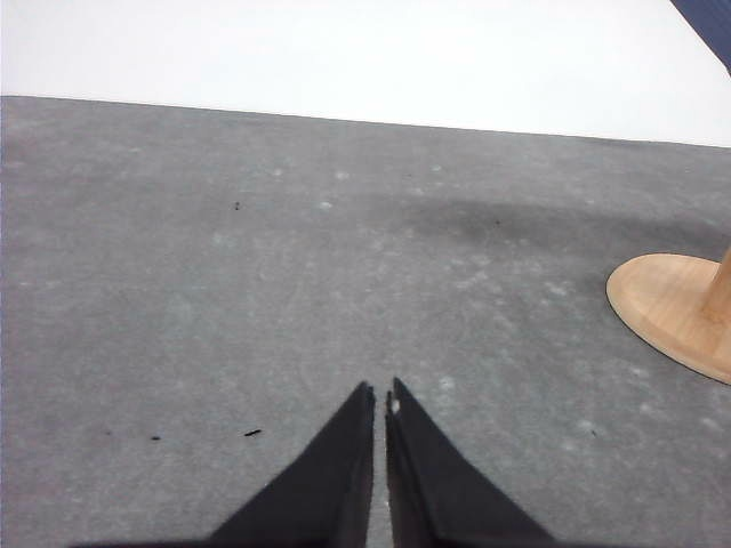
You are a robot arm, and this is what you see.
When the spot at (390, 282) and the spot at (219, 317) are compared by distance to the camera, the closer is the spot at (219, 317).
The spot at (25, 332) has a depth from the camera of 11.7 in.
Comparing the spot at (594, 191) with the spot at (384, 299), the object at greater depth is the spot at (594, 191).
